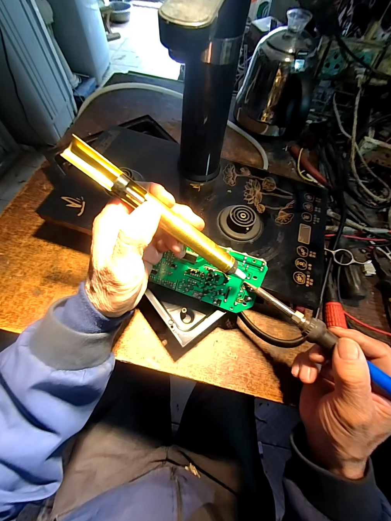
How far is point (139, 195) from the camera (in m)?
0.195
